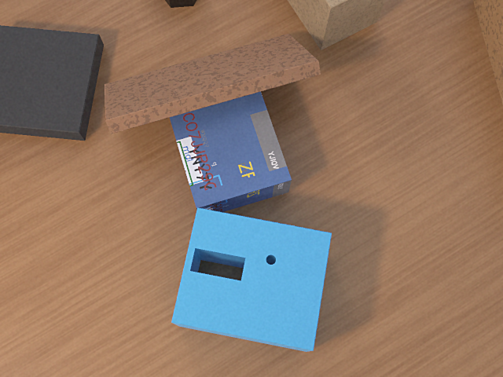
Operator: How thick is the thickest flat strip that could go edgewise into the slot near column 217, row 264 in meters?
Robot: 0.02 metres
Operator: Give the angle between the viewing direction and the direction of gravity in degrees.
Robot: 17 deg
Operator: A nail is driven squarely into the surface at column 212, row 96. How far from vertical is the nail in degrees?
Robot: 48 deg
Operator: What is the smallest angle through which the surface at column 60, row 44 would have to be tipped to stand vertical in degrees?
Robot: 90 deg
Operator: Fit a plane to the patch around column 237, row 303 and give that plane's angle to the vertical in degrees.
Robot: 90 deg
